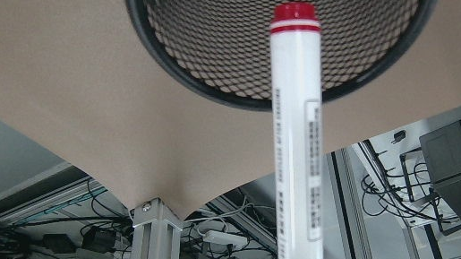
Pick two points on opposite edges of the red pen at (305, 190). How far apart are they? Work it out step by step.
Real span ≈ 1.4 cm
Opposite edges: (276, 191), (321, 190)
Span in pixels = √((321 − 276)² + (191 − 190)²) = 45 px
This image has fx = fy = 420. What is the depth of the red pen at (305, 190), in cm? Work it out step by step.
Distance = focal length × real span / span in pixels = 420 × 1.4 / 45 = 13.1 cm
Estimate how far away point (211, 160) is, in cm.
35.3
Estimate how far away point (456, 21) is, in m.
0.260
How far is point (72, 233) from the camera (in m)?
2.010
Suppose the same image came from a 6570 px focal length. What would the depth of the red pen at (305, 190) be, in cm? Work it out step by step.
Distance = focal length × real span / span in pixels = 6570 × 1.4 / 45 = 204.4 cm
